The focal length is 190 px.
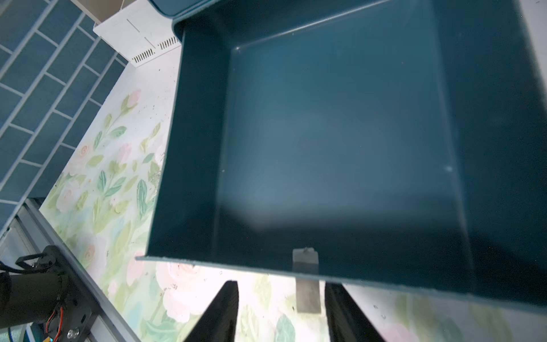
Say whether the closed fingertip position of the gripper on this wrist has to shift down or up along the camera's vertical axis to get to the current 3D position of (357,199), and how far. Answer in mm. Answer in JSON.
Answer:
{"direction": "up", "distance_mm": 37}

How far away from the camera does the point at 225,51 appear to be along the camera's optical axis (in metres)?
0.18

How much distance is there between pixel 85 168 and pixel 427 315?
1.977 feet

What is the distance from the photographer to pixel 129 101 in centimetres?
43.1

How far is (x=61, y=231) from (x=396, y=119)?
0.57 m

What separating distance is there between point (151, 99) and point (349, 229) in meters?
0.45

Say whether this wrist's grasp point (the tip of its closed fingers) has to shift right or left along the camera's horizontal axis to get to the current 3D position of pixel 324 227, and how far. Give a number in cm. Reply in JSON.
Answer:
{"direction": "right", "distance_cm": 3.2}

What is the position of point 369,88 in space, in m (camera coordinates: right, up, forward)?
(0.068, 0.059, 0.138)

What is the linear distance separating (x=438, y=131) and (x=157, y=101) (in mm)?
453

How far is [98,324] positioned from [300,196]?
354 millimetres

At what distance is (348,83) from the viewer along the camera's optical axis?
0.473ft

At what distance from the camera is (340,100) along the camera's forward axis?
0.14 metres

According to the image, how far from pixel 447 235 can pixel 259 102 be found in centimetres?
15.7

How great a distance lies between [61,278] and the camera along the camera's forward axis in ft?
0.99

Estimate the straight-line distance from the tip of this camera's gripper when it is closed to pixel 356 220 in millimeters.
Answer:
65

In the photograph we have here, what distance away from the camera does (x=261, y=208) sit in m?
0.15

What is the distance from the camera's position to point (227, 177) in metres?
0.17

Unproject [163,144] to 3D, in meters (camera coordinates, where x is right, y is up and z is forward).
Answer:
(-0.202, 0.055, 0.344)

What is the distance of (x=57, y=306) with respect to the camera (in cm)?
28.6

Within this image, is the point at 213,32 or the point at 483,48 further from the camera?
the point at 213,32

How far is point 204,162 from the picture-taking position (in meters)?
0.15

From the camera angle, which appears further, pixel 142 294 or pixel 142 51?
pixel 142 51

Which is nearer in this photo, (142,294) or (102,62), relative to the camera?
(142,294)

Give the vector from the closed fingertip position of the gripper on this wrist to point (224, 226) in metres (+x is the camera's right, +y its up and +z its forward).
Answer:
(-0.043, 0.013, 0.063)

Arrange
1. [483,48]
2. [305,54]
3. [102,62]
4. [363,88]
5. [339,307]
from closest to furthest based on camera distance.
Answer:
[339,307], [483,48], [363,88], [305,54], [102,62]

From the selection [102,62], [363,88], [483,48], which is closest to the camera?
[483,48]

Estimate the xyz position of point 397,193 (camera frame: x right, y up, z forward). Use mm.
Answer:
(77, -10, 121)
